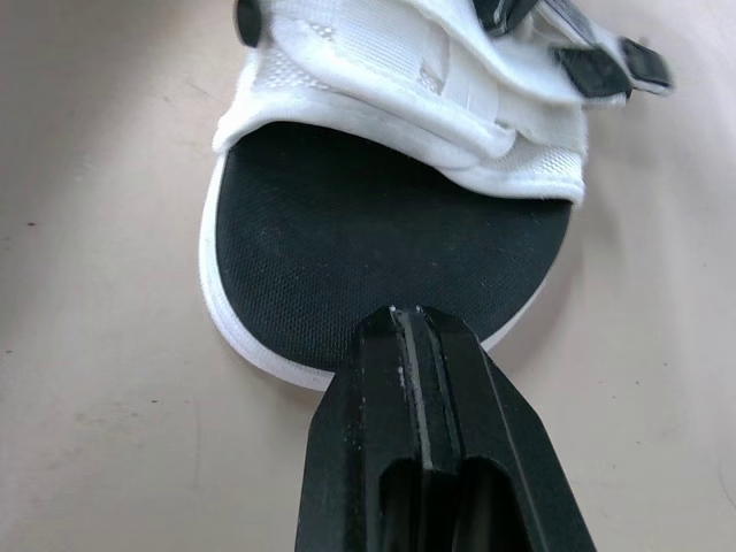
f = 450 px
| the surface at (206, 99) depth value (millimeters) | 132 |
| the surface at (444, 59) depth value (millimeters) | 99 |
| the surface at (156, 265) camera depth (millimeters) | 112 |
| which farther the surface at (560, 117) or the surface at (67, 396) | surface at (560, 117) |
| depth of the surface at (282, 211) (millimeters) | 100 |
